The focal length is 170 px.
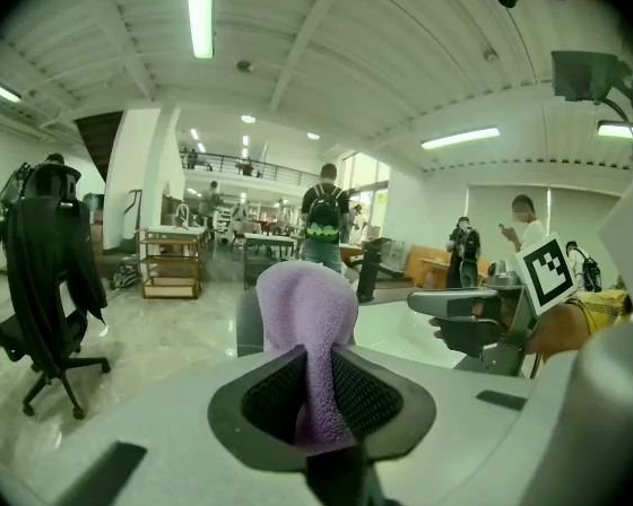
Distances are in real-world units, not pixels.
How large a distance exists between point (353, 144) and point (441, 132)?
61.58 inches

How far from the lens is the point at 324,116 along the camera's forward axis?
2505 mm

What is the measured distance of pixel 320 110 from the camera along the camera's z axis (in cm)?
233.9

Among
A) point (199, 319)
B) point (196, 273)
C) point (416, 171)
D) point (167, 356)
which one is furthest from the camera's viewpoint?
point (416, 171)

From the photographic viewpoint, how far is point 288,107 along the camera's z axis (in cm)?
230.5

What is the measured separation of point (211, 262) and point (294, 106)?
9.230 ft

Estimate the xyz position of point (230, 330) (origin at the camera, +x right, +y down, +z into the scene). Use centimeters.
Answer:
(-79.6, 70.8, 138.2)

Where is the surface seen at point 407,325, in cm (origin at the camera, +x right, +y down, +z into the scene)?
(34.1, 27.0, 56.6)

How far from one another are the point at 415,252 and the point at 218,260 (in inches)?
172.12

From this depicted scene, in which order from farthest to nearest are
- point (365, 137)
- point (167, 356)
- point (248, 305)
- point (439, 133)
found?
point (365, 137) > point (439, 133) > point (167, 356) > point (248, 305)

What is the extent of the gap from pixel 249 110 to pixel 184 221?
1.949 m

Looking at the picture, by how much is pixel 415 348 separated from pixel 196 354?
4.600 ft

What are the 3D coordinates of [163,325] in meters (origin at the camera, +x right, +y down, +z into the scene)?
(-1.402, 0.652, 1.166)

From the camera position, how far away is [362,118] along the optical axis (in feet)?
7.825

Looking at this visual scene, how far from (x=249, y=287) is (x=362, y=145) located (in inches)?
129.81

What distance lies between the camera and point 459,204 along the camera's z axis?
10.368ft

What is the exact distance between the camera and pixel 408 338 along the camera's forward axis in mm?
537

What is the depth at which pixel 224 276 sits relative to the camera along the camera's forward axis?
250.2 cm

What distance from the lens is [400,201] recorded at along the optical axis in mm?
4629

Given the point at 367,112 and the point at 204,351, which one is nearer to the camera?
the point at 204,351

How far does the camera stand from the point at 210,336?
123.4cm

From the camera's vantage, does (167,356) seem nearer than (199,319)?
Yes

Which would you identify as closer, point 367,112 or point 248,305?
point 248,305
